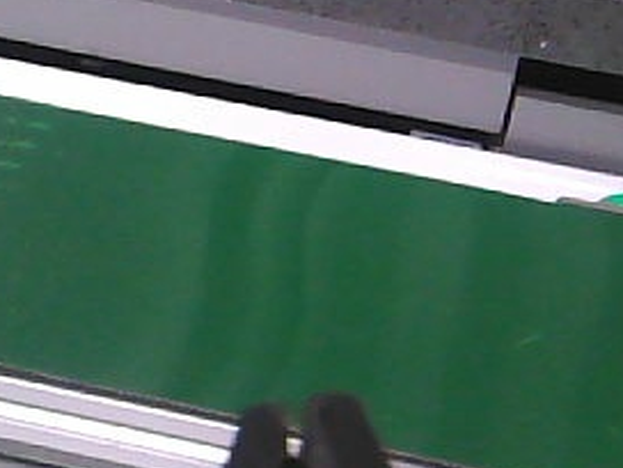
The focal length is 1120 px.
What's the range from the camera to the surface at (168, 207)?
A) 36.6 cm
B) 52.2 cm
A
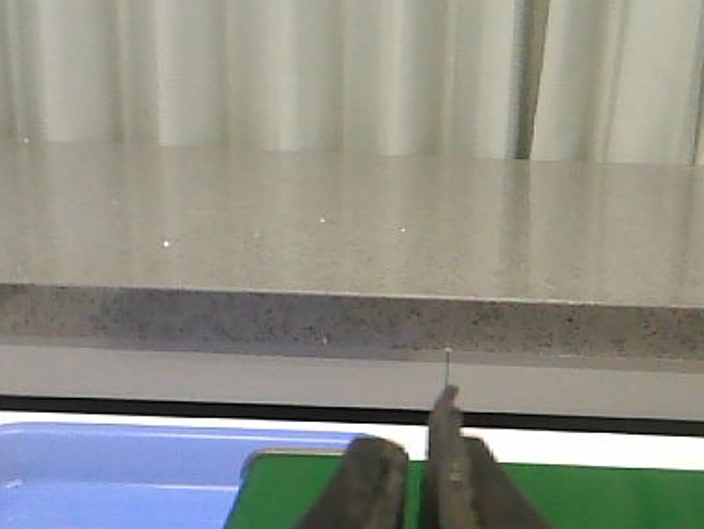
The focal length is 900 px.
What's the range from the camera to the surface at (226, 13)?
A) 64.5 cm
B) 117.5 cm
B
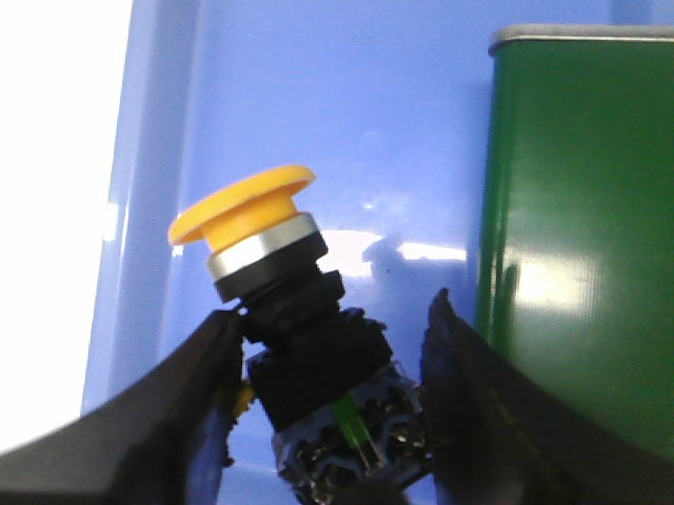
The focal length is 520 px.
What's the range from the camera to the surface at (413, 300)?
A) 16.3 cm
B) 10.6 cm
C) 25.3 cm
C
